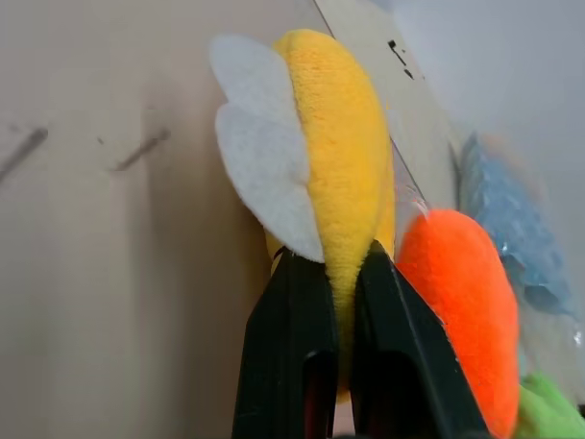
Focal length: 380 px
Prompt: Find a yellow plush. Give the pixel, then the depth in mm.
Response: x=337, y=179, 81 millimeters

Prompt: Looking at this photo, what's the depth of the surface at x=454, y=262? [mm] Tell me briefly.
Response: About 158 millimeters.

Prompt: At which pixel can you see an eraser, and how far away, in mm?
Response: No eraser in view, so I can't say.

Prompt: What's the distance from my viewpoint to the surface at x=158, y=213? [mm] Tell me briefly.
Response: Estimated at 107 millimeters.

